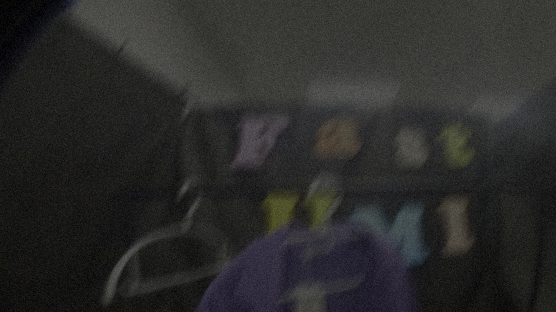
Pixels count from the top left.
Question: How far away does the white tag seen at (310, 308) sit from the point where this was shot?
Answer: 13.0 in.

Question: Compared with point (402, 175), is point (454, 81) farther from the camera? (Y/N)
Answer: Y.

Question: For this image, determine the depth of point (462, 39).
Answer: 71.3 in.

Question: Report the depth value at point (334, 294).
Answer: 14.2 in.

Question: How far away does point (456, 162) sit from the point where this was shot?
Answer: 37.8 in.

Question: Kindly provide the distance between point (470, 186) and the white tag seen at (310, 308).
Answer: 15.1 in.

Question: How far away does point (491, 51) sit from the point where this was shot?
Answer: 68.0 in.

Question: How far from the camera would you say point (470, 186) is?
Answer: 13.5 in.

